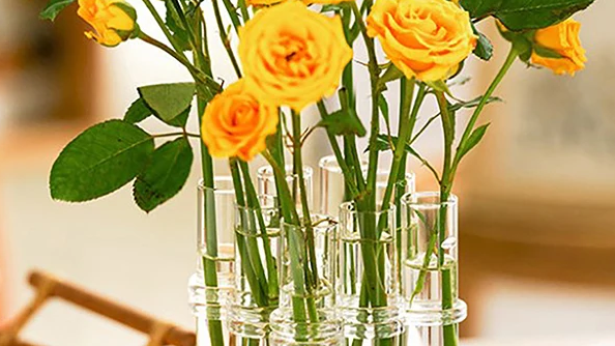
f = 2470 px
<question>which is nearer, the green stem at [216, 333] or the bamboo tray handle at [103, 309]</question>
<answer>the green stem</answer>
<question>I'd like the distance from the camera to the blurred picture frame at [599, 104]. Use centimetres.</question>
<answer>~206.4 centimetres</answer>
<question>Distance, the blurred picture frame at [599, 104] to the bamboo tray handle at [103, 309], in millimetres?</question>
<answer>~891 millimetres</answer>
